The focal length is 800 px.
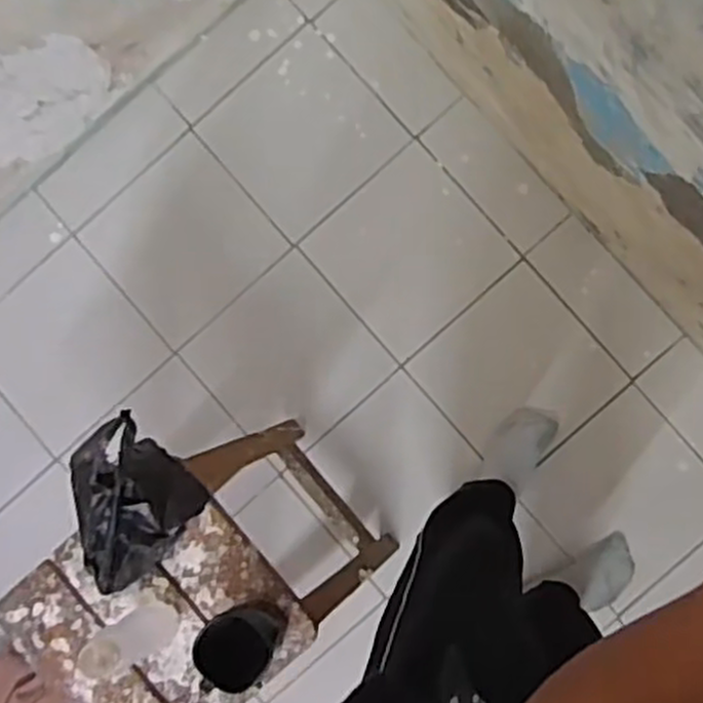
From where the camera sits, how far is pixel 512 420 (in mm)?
1424

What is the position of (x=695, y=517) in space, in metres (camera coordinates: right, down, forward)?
(0.618, 0.300, 1.332)

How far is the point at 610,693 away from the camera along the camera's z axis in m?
0.423

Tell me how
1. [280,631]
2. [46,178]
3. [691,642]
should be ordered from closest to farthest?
[691,642] < [280,631] < [46,178]

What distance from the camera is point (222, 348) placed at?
1.569 metres

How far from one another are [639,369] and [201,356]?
817 mm

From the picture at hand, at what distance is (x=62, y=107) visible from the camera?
1527 mm

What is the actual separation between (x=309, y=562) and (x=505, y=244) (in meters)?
0.689

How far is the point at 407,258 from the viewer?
150.2 centimetres

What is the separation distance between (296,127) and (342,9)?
235 millimetres

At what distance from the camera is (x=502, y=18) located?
2.968 feet

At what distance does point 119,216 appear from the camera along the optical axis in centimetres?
163.5

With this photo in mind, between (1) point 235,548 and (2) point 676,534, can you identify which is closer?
(1) point 235,548

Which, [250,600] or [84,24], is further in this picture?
[84,24]

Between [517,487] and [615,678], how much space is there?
38.46 inches

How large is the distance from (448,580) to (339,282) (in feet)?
2.597

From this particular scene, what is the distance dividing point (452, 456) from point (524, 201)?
19.10 inches

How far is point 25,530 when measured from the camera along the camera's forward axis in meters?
1.673

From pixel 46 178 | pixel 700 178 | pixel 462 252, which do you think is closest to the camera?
pixel 700 178

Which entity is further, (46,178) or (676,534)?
(46,178)

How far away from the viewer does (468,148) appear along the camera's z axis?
4.817 ft

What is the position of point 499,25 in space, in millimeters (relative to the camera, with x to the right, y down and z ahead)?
(178, -380, 919)

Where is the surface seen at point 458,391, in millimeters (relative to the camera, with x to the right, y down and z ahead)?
(205, 75, 1452)
